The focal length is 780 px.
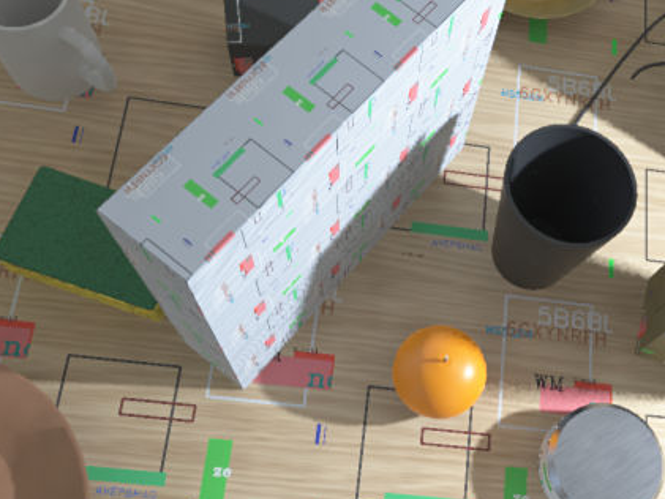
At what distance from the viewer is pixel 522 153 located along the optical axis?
519 millimetres

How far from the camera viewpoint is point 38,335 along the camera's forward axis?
0.579 metres

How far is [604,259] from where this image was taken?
59.9cm

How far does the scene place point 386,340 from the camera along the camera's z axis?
575 mm

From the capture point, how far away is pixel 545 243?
486 mm

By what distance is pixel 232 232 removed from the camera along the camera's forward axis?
37.2cm

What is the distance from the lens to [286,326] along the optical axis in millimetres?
545

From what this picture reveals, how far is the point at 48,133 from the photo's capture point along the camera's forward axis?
0.642 meters

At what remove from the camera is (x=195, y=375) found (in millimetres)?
566

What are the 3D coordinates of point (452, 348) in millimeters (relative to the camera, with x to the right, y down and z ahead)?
(80, 66, 511)
